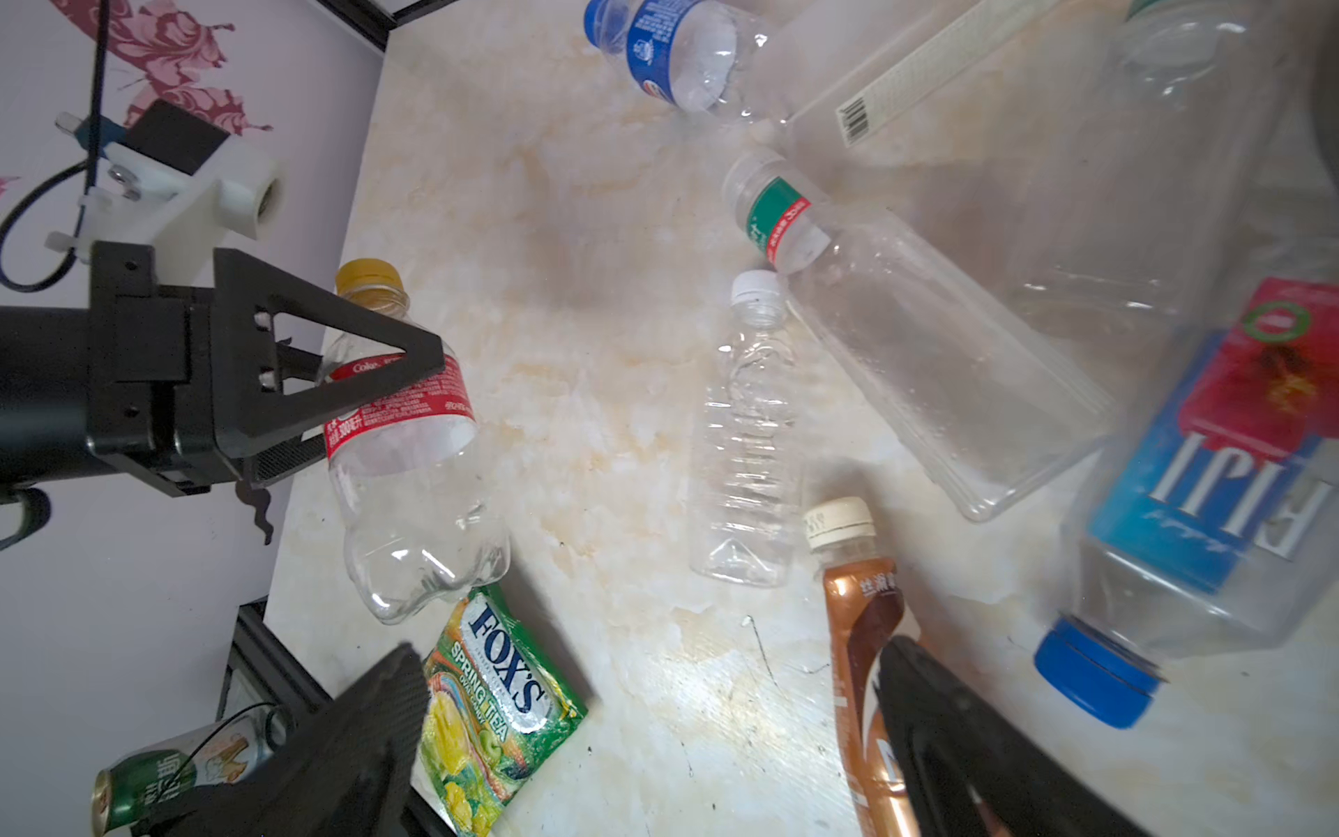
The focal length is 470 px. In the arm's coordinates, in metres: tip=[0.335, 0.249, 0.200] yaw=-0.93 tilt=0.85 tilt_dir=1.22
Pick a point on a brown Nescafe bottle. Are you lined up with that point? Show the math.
Brown Nescafe bottle: pixel (867, 608)
Spot straight below the gripper: (816, 572)
Gap right in the picture ~ 0.022 m
Gap up in the picture ~ -0.012 m
Picture right, in the arm's axes = (cos(yaw), sin(yaw)) = (cos(-0.93), sin(-0.93)) = (0.598, -0.802)
Picture up, in the arm's axes = (-sin(yaw), cos(yaw)) = (0.802, 0.598)
Move = gap right * picture right + gap up * picture up = 0.022 * (0.598, -0.802) + (-0.012) * (0.802, 0.598) = (0.004, -0.025) m
New position = tip + move = (0.335, 0.249) + (0.004, -0.025) = (0.339, 0.224) m
Length of the move = sqrt(0.004**2 + (-0.025)**2) = 0.025 m
Lined up (within 0.02 m)? 0.025 >= 0.02, so no
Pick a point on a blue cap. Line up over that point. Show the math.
Blue cap: pixel (1099, 675)
Spot straight below the gripper: (816, 572)
Gap right in the picture ~ 0.096 m
Gap up in the picture ~ -0.025 m
Picture right, in the arm's axes = (cos(yaw), sin(yaw)) = (cos(-0.93), sin(-0.93)) = (0.598, -0.802)
Picture up, in the arm's axes = (-sin(yaw), cos(yaw)) = (0.802, 0.598)
Move = gap right * picture right + gap up * picture up = 0.096 * (0.598, -0.802) + (-0.025) * (0.802, 0.598) = (0.037, -0.092) m
New position = tip + move = (0.335, 0.249) + (0.037, -0.092) = (0.372, 0.157) m
Length of the move = sqrt(0.037**2 + (-0.092)**2) = 0.099 m
Lined up already (within 0.02 m)? 0.099 >= 0.02, so no
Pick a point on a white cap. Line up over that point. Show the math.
White cap: pixel (839, 521)
Spot straight below the gripper: (816, 572)
Gap right in the picture ~ 0.013 m
Gap up in the picture ~ 0.023 m
Picture right, in the arm's axes = (cos(yaw), sin(yaw)) = (cos(-0.93), sin(-0.93)) = (0.598, -0.802)
Picture up, in the arm's axes = (-sin(yaw), cos(yaw)) = (0.802, 0.598)
Move = gap right * picture right + gap up * picture up = 0.013 * (0.598, -0.802) + 0.023 * (0.802, 0.598) = (0.026, 0.003) m
New position = tip + move = (0.335, 0.249) + (0.026, 0.003) = (0.361, 0.252) m
Length of the move = sqrt(0.026**2 + 0.003**2) = 0.026 m
Lined up already (within 0.02 m)? 0.026 >= 0.02, so no
